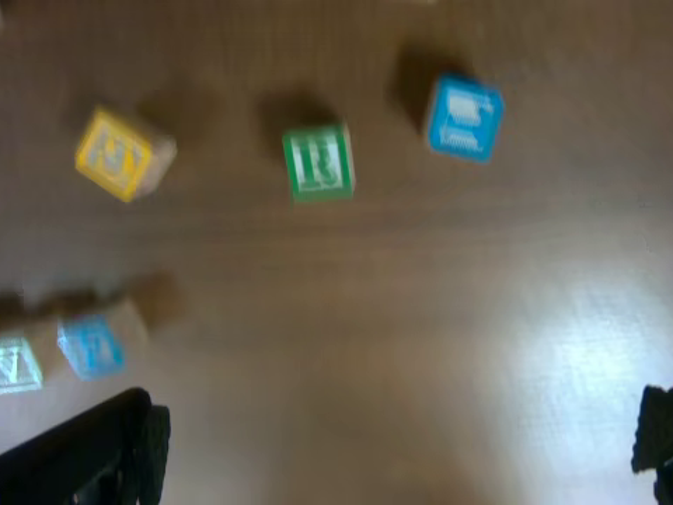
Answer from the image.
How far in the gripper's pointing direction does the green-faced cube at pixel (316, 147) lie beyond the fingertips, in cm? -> 15.2 centimeters
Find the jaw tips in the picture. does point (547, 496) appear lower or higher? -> lower
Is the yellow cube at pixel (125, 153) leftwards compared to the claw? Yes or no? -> yes
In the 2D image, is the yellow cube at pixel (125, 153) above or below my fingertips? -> above
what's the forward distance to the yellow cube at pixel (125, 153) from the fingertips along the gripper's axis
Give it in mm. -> 150 millimeters
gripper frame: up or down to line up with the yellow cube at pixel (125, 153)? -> up
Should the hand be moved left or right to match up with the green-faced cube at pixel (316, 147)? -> left
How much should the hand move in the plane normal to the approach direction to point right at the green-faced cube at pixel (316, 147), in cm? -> 3.2 centimeters to the left / 2.4 centimeters up
